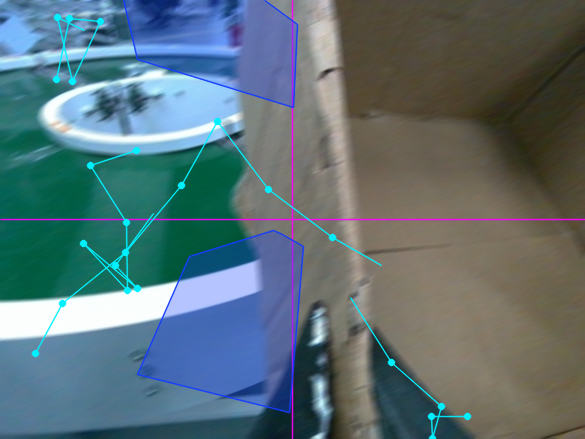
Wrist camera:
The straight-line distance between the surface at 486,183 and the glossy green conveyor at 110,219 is 654 millimetres.
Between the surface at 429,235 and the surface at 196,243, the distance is 460 millimetres.
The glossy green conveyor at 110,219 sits 712 millimetres from the camera.
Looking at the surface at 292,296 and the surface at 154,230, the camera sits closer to the surface at 292,296.
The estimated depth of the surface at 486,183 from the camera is 359 millimetres.
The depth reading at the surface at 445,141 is 371 millimetres.
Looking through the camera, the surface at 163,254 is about 635 millimetres away.
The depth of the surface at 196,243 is 664 millimetres.
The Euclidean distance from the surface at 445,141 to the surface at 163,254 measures 482 millimetres.
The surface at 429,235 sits 314 millimetres from the camera.
